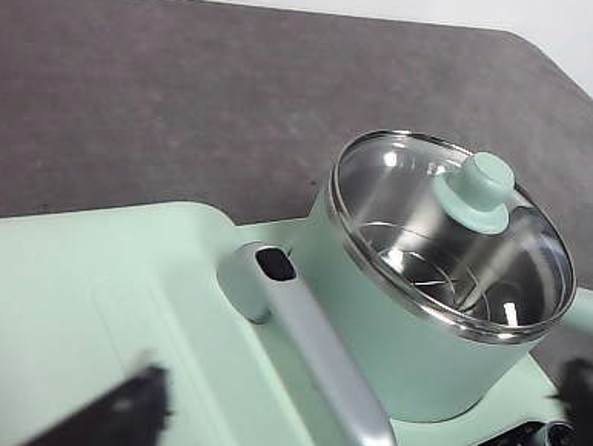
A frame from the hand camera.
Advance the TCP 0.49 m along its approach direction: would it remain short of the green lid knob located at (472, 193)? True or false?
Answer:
false
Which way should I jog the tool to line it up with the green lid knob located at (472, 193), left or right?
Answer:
right
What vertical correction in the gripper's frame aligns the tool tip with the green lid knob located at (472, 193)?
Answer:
0.048 m down
